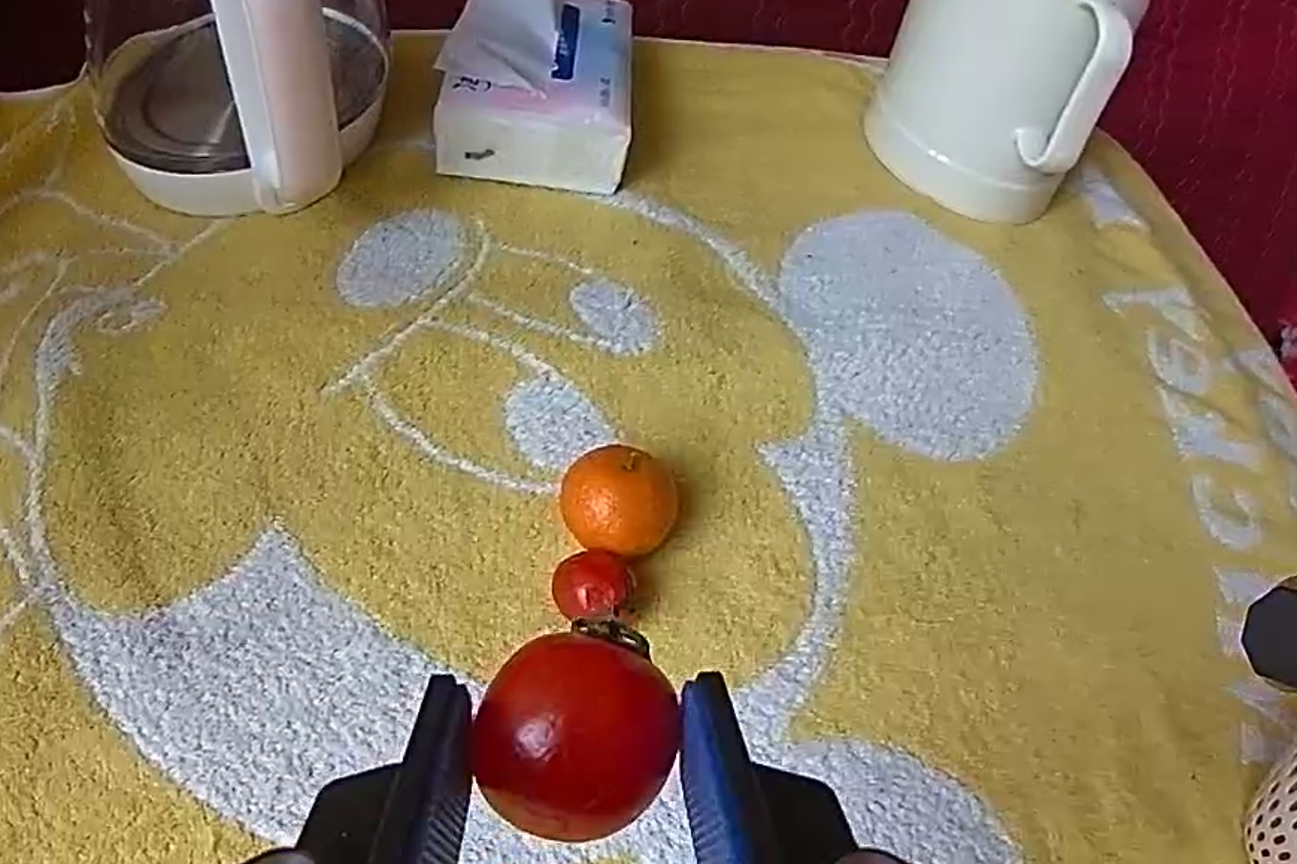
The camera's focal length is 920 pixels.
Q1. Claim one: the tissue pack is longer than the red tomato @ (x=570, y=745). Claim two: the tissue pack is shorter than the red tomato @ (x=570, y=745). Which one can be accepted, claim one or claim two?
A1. claim one

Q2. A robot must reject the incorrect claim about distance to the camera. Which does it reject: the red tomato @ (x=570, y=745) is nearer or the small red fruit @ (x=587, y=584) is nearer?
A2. the small red fruit is nearer

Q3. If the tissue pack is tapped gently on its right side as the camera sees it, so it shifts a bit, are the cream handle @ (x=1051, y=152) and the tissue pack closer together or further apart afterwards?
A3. further apart

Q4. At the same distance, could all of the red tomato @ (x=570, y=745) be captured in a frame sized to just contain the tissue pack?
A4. yes

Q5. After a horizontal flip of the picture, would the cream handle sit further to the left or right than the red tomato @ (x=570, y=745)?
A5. left

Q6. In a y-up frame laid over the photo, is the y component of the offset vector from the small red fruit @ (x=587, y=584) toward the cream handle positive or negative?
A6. positive

